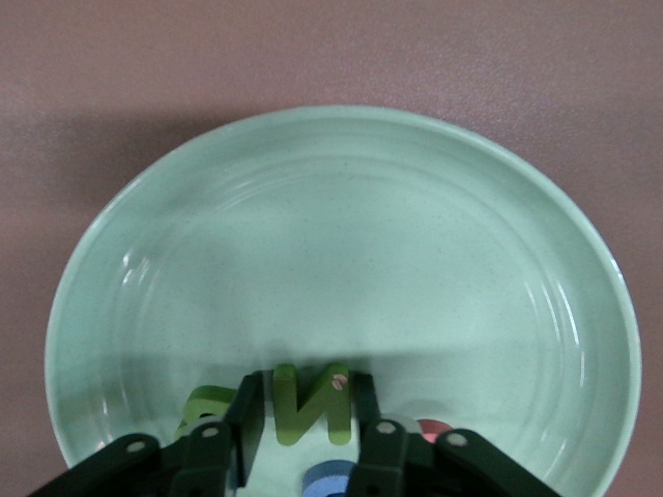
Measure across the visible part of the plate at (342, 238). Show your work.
Real size ≈ 17.6 cm
Opposite edges: (62, 277), (633, 312)
Size in the image = √((633 - 62)² + (312 - 277)²) = 572 px
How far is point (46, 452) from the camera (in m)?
0.170
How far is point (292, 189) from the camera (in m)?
0.137
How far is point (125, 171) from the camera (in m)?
0.139
